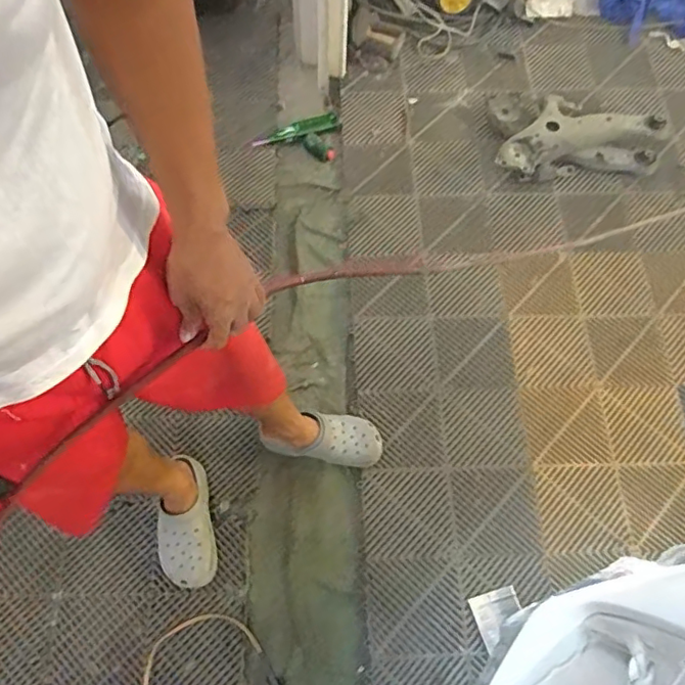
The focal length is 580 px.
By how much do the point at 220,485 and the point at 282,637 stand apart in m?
0.361

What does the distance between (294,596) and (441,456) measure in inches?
18.17

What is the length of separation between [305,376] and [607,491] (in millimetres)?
763

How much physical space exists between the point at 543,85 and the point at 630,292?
0.701m

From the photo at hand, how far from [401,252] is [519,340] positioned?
1.281 ft

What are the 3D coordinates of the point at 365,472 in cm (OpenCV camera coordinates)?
(5.2, 31.0, 133.6)

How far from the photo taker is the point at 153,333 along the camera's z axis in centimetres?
64.6

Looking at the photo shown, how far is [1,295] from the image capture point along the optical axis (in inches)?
14.45

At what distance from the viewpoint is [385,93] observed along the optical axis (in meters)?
1.853

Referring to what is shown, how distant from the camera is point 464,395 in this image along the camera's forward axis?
142.6cm

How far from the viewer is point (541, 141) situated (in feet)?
5.427

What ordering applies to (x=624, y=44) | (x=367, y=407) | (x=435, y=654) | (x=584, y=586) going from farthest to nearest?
(x=624, y=44) > (x=367, y=407) > (x=435, y=654) > (x=584, y=586)

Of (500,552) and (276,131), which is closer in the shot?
(500,552)

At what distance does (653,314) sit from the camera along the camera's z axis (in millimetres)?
1556

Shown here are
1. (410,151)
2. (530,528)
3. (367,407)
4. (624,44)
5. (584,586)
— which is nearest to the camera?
(584,586)

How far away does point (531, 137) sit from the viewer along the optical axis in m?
1.678

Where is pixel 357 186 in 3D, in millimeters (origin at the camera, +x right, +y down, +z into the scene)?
(40, -442, 1728)

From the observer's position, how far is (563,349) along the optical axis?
58.99 inches

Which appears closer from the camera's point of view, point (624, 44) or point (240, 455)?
point (240, 455)

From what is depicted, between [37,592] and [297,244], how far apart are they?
1054 millimetres

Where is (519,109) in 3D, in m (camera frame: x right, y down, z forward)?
(0.511, -0.665, 1.769)

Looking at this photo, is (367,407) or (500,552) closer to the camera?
(500,552)

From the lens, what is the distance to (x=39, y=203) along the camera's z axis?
1.222ft
